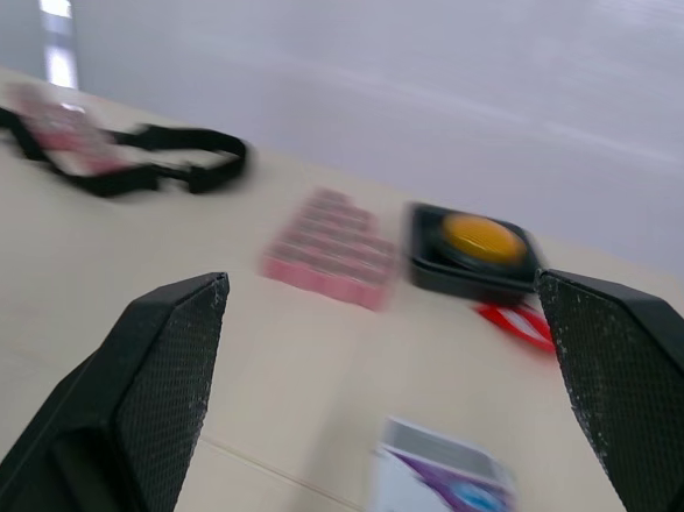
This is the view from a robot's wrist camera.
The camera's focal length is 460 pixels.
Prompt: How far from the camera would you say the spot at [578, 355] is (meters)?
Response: Around 0.085 m.

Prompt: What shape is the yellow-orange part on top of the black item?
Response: It is round, like a low dome.

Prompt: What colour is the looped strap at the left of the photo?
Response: The strap is black.

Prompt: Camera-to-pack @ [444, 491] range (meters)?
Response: Approximately 0.226 m.

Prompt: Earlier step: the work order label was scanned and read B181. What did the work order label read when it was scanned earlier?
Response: It read B181.

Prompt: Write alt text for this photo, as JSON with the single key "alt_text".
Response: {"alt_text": "A blurry view between two dark gripper fingers of several small items on a pale tabletop."}

